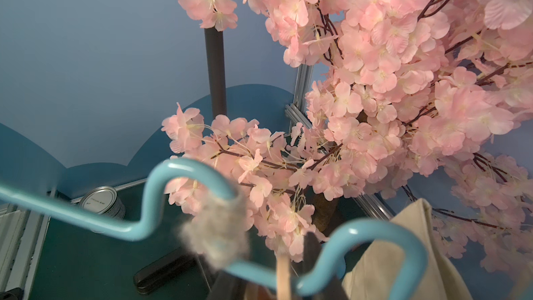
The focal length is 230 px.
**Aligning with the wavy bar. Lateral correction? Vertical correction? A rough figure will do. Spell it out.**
left by three centimetres and up by four centimetres

